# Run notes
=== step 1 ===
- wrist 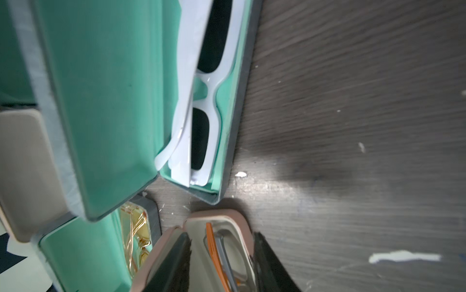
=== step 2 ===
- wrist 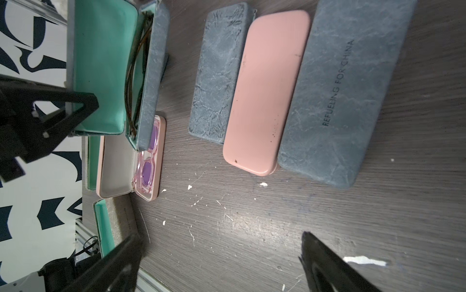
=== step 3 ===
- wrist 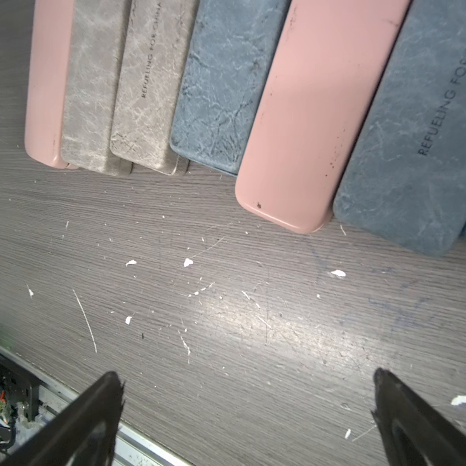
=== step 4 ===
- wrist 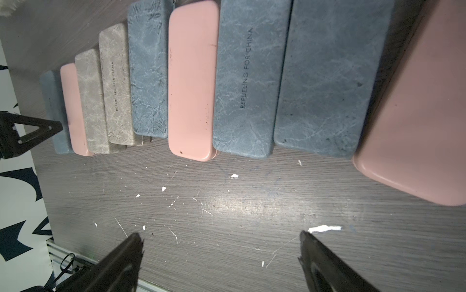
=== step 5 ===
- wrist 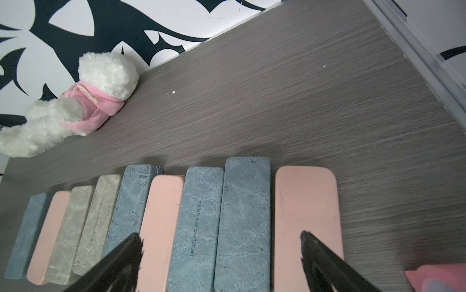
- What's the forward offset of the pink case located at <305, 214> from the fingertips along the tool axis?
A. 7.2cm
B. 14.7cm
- A
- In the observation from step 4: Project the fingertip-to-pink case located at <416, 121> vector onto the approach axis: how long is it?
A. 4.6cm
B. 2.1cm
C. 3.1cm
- A
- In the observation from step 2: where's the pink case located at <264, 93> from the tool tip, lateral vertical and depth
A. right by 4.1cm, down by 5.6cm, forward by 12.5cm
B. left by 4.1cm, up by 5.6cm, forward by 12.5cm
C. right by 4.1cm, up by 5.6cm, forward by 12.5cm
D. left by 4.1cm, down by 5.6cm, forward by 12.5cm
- C
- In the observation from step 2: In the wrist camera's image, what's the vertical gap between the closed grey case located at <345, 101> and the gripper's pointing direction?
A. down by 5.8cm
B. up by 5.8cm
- B
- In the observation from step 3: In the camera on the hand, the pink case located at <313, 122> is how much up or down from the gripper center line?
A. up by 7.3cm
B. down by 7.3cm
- A
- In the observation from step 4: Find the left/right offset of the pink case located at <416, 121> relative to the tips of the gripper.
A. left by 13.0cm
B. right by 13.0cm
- B
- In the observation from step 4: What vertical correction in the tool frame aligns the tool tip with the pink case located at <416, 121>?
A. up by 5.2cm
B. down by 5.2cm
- A
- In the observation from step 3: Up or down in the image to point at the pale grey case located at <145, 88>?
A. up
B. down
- A
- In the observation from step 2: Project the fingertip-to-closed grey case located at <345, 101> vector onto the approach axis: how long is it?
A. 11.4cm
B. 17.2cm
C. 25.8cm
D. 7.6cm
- D
